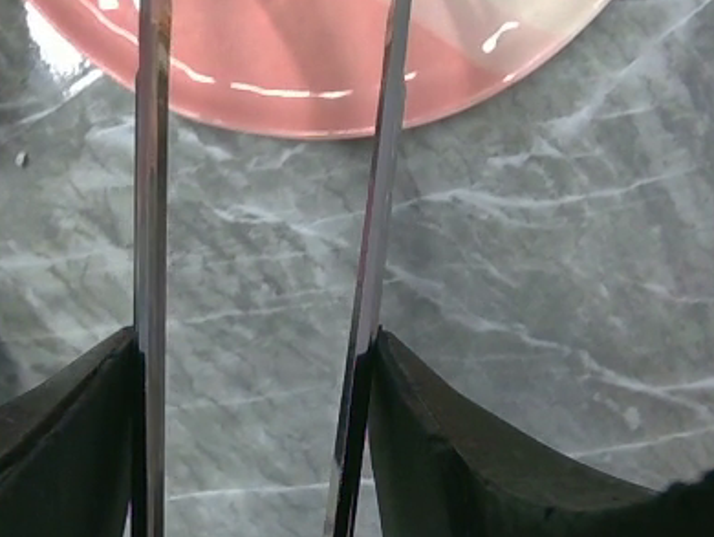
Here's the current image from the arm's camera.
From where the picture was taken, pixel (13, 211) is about 9.2 inches away.
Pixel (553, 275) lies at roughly 9.8 inches from the camera.
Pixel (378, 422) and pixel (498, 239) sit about 5.2 inches from each other.
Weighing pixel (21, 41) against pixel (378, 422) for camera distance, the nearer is pixel (378, 422).
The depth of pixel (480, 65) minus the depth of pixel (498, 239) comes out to -1.3 inches.
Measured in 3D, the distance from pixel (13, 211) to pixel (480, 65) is 6.2 inches.
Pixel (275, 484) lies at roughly 10.9 inches from the camera.
